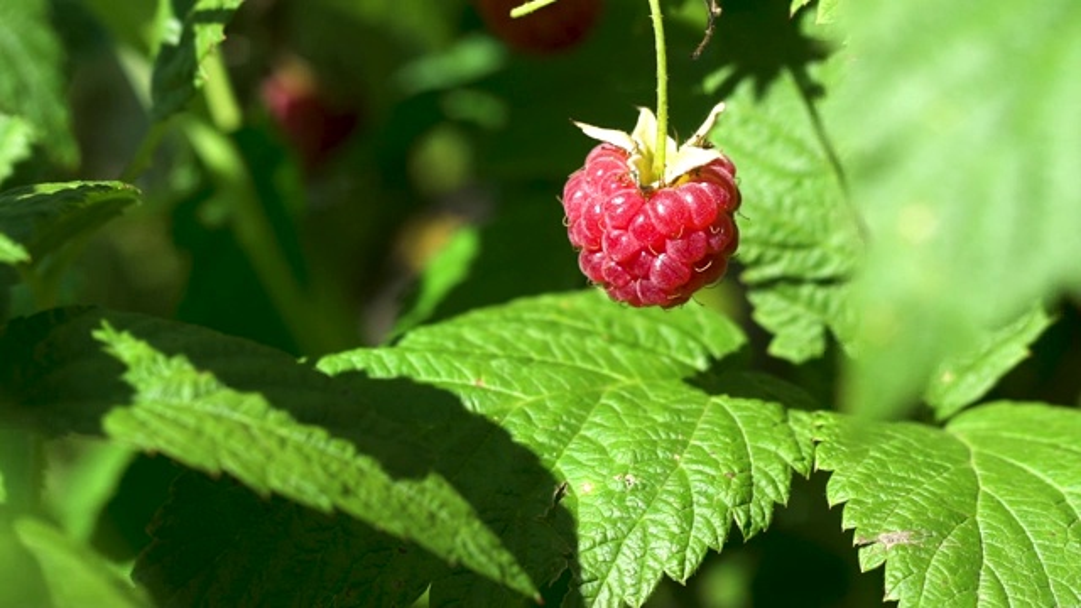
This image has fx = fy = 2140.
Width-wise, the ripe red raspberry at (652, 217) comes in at 1.8 centimetres.
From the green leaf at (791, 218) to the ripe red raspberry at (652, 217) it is 3.8 centimetres.
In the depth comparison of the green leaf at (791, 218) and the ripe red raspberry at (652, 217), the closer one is the ripe red raspberry.
